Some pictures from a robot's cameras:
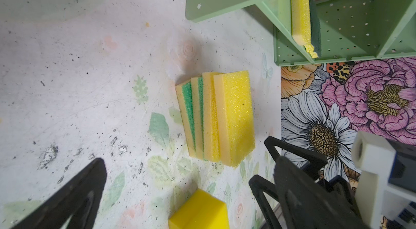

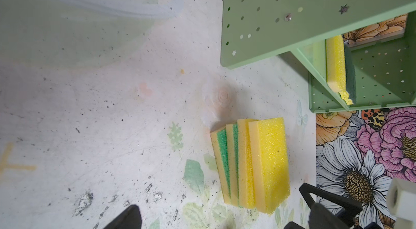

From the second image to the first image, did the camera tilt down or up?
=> Down
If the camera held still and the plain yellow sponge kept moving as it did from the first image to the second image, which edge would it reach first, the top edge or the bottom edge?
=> The bottom edge
